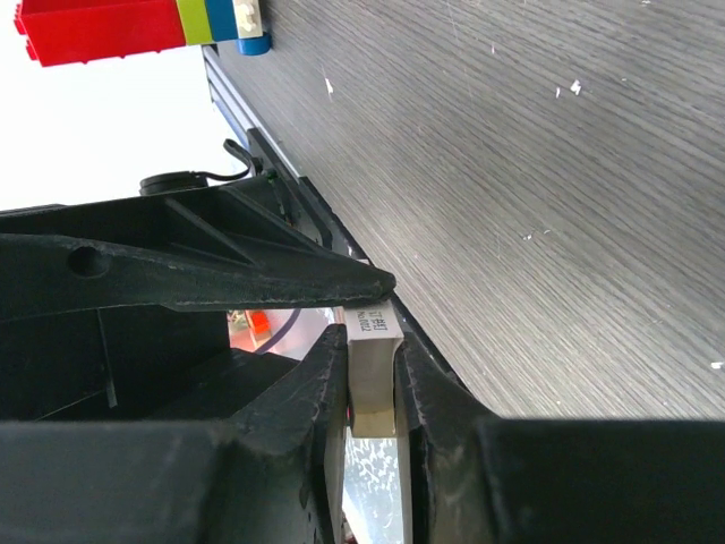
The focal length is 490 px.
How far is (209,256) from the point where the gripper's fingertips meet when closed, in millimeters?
58

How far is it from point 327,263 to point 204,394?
62 millimetres

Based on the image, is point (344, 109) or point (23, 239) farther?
point (344, 109)

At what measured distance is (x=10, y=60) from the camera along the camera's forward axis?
57.2 cm

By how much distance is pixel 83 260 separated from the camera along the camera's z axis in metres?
0.13

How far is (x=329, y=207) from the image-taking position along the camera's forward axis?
407 mm

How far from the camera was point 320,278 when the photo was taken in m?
0.14

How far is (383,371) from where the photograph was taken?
12.2cm

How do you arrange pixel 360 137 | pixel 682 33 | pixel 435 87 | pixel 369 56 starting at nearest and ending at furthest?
pixel 682 33 → pixel 435 87 → pixel 369 56 → pixel 360 137

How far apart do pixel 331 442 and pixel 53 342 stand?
0.11m

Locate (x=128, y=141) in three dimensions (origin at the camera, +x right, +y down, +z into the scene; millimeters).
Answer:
(-323, -181, 691)

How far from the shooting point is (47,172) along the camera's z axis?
670 millimetres

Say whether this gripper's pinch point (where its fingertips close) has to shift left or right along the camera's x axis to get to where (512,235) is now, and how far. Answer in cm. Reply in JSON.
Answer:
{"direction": "right", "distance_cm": 5.8}

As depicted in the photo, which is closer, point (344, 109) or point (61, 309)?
point (61, 309)

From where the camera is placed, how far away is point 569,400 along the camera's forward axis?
0.649 ft

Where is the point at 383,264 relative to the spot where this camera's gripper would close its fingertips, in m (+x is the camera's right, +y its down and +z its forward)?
(0.011, -0.025, 0.184)

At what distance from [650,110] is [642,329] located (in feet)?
0.22

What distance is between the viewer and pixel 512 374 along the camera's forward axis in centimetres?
23.0

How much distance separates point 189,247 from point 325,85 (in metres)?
0.20

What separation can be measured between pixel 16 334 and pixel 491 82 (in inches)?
6.89

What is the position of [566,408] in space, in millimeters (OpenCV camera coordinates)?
(86, 57, 200)

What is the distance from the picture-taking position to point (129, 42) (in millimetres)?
352

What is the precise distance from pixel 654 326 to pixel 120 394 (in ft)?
0.57

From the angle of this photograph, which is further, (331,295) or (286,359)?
(286,359)

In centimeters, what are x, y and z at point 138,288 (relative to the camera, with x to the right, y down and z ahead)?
(-5.9, 0.4, 13.2)

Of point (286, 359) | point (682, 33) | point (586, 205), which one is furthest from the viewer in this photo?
point (286, 359)

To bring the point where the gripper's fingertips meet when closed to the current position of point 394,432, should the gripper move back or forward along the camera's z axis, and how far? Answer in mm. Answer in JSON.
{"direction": "back", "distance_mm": 25}
